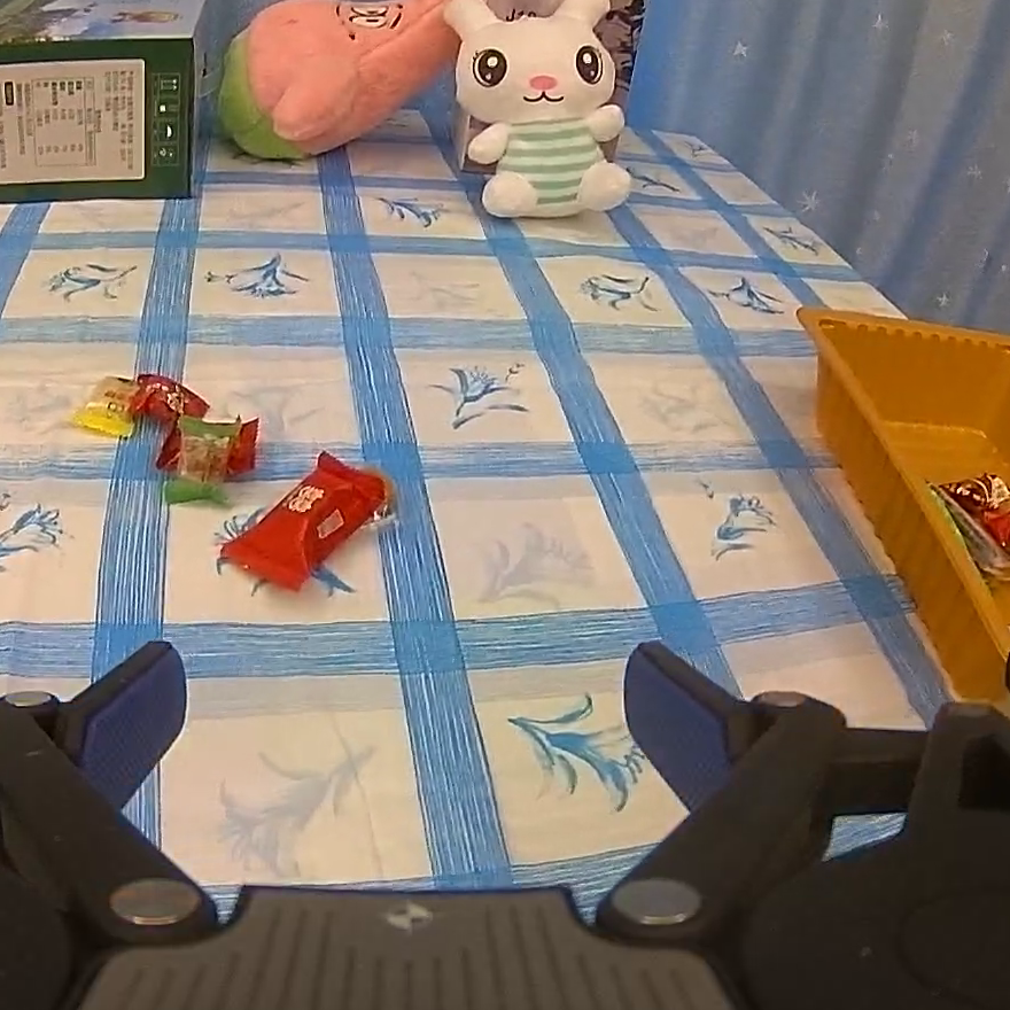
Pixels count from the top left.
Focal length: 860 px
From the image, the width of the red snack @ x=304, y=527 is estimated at 0.032m.
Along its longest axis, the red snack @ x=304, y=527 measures 0.066m.
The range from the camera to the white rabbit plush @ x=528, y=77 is 0.586m.
